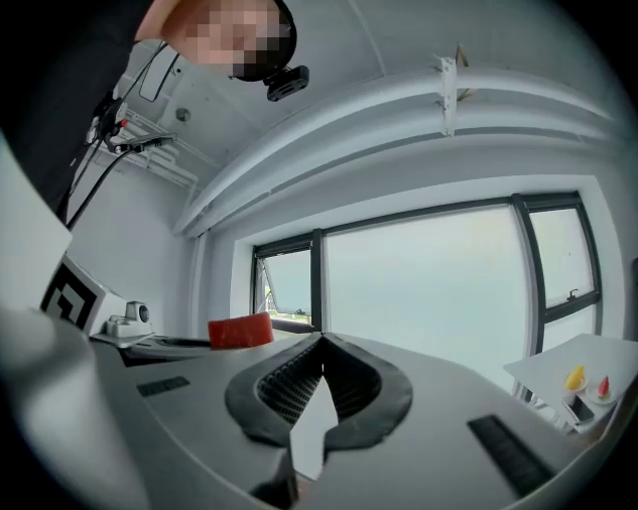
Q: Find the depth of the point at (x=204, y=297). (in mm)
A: Approx. 1753 millimeters
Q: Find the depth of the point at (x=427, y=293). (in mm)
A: Approx. 893 millimeters
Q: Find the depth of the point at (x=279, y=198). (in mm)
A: Approx. 1252 millimeters
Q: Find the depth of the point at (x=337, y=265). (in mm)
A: Approx. 1291 millimeters
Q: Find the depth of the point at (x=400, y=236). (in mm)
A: Approx. 1061 millimeters
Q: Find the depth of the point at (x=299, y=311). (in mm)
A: Approx. 1637 millimeters
